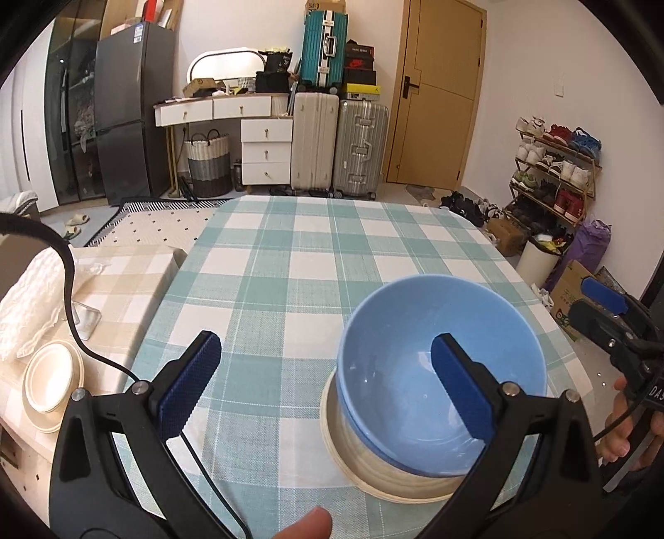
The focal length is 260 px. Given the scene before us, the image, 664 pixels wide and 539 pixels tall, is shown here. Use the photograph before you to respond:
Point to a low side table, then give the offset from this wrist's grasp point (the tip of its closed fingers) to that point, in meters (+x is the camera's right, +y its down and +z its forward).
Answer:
(137, 268), offset (-0.562, -0.008, 0.482)

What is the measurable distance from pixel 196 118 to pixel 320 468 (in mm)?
2314

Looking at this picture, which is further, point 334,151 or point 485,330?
point 334,151

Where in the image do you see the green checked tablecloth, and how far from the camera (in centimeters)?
[290,257], 55.2 centimeters

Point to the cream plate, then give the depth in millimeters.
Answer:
(373, 469), 205 millimeters

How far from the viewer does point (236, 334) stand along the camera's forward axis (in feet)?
1.209

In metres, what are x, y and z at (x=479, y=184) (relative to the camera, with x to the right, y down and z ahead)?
(1.925, -0.947, 2.689)

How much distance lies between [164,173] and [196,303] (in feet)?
7.822

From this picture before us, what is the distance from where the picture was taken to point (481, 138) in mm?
2531

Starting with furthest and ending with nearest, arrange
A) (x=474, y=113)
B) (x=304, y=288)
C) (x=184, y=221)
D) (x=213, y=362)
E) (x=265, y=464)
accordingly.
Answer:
1. (x=474, y=113)
2. (x=184, y=221)
3. (x=304, y=288)
4. (x=265, y=464)
5. (x=213, y=362)

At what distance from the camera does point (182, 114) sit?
64.58 inches

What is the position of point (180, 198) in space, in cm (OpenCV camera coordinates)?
(-137.6, -58.6, 209.6)

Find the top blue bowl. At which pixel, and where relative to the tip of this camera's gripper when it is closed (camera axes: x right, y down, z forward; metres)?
[401, 352], offset (0.085, 0.068, 0.132)

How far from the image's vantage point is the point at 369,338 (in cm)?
24.1

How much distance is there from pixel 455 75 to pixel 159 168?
3.466 m

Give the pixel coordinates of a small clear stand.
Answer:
(86, 319)

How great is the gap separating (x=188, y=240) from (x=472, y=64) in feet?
12.029

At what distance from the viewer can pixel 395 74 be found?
7.173ft

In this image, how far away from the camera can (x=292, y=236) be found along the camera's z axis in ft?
2.043

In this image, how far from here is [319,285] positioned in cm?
48.5

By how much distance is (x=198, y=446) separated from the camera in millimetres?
216

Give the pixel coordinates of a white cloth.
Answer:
(28,298)

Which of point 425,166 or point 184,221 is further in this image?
point 425,166
